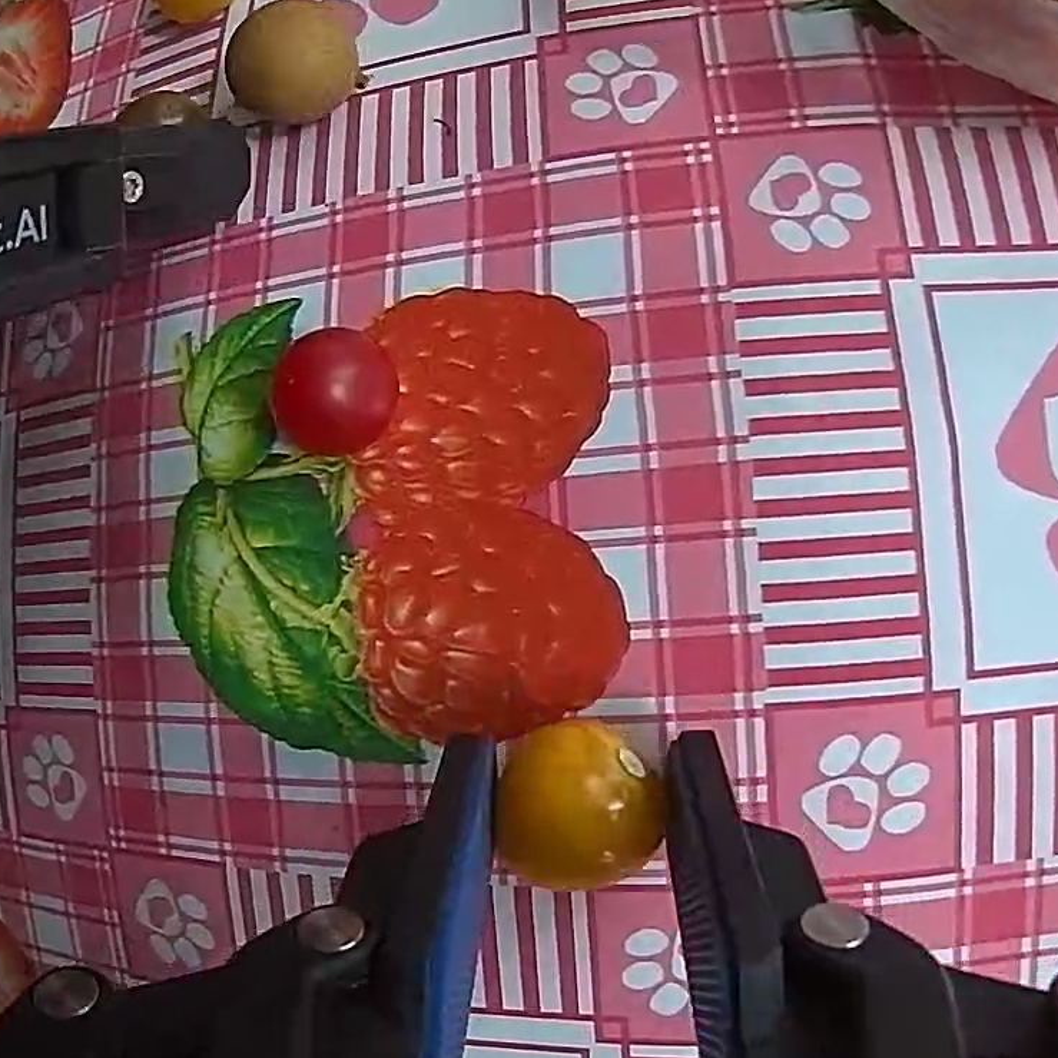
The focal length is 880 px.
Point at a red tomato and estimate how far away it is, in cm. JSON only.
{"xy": [338, 381], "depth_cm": 13.1}
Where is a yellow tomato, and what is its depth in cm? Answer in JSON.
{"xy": [577, 801], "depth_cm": 11.2}
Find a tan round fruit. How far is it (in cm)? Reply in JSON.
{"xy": [291, 63], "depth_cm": 13.6}
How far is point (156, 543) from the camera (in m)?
0.156
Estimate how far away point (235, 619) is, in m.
0.151
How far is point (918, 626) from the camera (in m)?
0.127
